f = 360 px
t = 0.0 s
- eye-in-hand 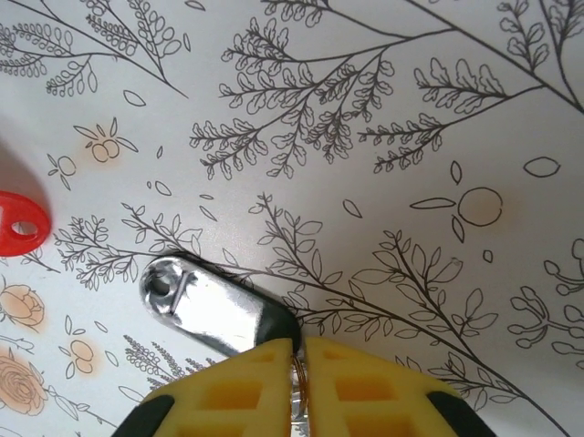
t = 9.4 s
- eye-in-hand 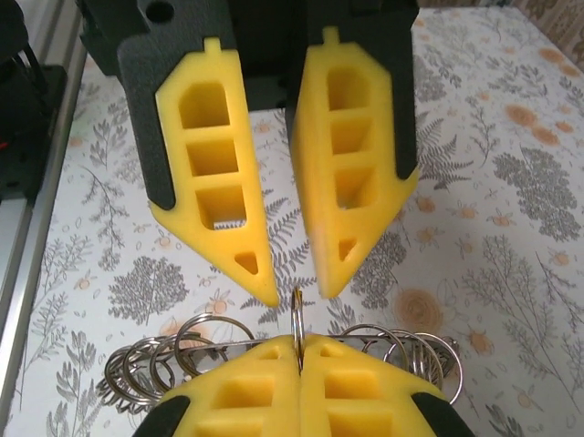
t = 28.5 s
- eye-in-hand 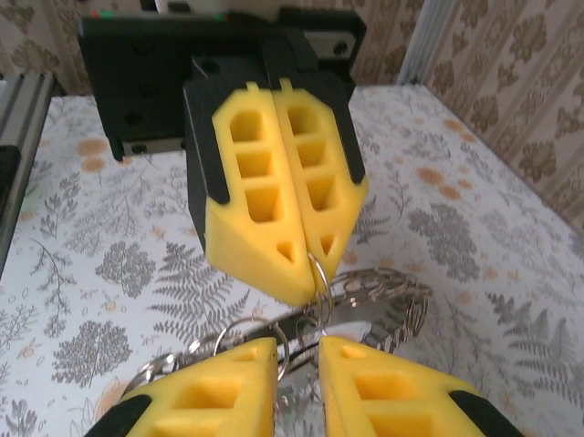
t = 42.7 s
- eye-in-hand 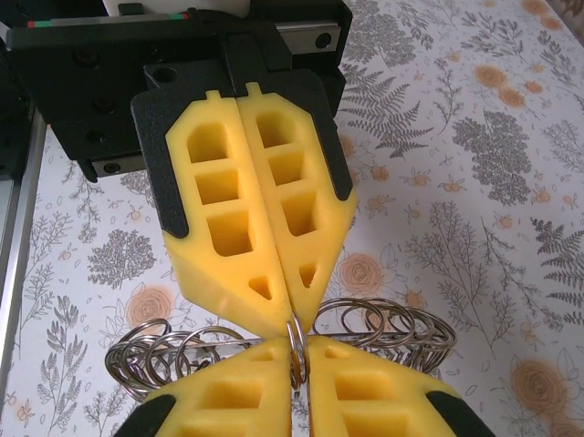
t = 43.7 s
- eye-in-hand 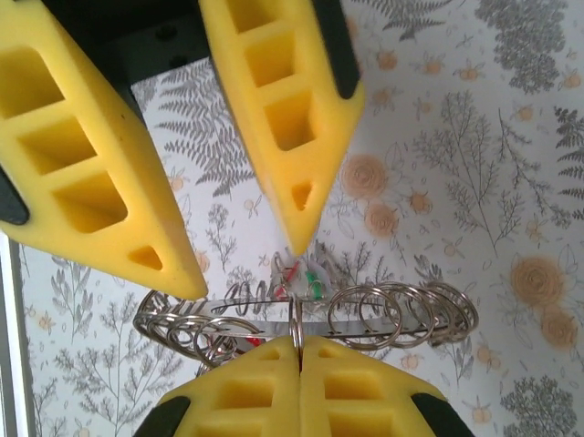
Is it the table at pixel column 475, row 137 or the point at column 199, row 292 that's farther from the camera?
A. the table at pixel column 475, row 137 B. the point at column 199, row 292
A
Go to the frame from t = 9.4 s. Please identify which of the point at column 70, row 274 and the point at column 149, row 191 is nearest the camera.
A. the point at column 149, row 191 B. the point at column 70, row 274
A
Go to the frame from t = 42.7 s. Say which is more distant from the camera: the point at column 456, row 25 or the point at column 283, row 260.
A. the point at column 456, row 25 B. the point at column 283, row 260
A
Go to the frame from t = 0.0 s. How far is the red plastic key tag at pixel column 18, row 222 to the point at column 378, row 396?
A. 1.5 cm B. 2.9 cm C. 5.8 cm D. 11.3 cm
D
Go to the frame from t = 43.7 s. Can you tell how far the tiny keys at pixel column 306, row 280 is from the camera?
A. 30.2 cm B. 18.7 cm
A
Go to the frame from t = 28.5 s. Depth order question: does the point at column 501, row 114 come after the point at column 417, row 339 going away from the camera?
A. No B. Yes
B
